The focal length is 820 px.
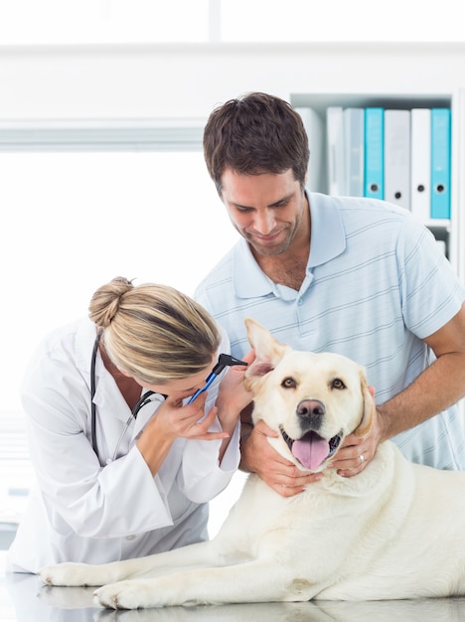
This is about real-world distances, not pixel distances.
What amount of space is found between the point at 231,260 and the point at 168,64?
1.30m

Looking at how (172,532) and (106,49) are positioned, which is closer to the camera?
(172,532)

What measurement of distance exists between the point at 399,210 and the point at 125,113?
4.62ft

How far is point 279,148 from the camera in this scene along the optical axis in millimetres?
1656

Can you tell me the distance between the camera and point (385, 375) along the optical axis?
1845mm

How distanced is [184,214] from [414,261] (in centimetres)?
163

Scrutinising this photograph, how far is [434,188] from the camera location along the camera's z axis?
2.80 m

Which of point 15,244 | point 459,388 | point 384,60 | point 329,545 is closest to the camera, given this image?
point 329,545

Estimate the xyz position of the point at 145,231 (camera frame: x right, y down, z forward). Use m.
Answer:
(-0.35, -0.32, 3.32)

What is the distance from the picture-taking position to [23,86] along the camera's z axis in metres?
3.00

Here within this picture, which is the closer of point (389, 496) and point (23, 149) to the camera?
point (389, 496)

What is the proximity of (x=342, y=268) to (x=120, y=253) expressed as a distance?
5.34ft

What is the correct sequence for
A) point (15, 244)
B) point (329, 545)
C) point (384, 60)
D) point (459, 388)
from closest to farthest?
point (329, 545) → point (459, 388) → point (384, 60) → point (15, 244)

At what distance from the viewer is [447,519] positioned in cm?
159

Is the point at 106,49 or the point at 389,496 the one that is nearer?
the point at 389,496

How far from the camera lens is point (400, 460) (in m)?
1.70

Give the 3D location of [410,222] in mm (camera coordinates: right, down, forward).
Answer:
(408, -203, 1866)

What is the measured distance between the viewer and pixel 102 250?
10.9 feet

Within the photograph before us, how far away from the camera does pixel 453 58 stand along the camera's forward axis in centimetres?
283

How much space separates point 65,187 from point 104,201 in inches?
6.7

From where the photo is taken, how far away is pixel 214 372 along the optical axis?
1628 millimetres

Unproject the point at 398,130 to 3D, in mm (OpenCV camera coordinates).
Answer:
(572, -619, 2805)

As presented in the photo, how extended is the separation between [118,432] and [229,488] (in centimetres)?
149
